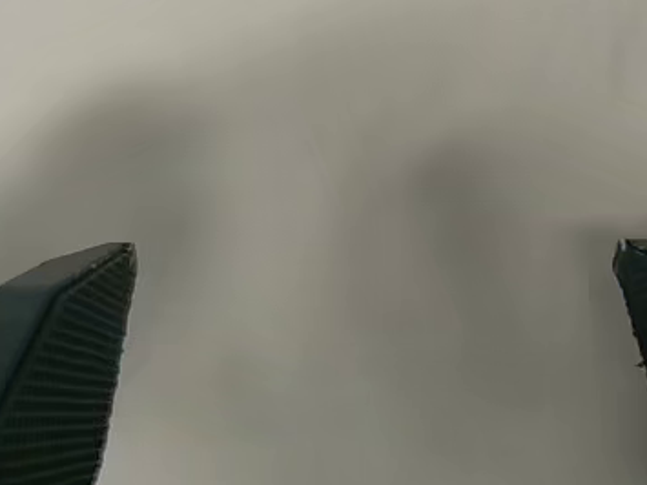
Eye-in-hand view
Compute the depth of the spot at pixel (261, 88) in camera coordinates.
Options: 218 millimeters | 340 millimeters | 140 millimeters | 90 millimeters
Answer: 140 millimeters
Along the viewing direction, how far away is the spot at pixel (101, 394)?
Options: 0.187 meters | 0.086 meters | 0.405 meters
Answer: 0.086 meters
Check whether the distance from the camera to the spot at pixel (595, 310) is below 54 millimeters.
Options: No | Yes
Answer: No
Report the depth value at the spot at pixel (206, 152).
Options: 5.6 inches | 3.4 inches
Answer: 5.6 inches
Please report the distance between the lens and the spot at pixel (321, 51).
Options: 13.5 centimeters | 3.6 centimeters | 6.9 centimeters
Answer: 13.5 centimeters
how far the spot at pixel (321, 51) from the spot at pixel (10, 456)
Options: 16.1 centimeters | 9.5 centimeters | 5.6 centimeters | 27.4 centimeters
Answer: 9.5 centimeters
